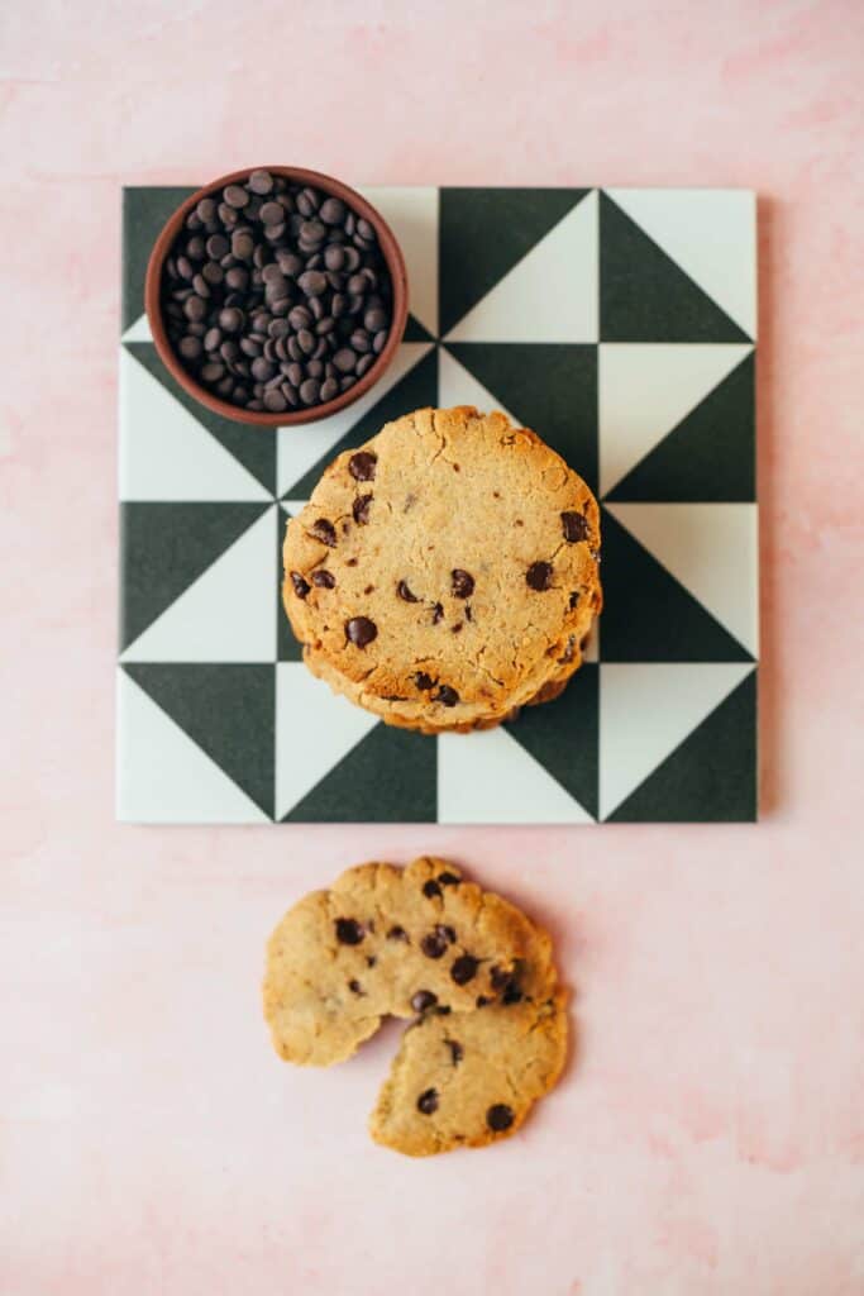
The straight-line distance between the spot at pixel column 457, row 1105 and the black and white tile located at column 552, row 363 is twenty-four centimetres.
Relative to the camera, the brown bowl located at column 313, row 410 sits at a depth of forty-six centimetres.
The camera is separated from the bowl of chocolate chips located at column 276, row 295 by forty-six centimetres.
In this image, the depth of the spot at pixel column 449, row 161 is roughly fifty-one centimetres.
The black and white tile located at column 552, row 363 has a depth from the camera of fifty centimetres.
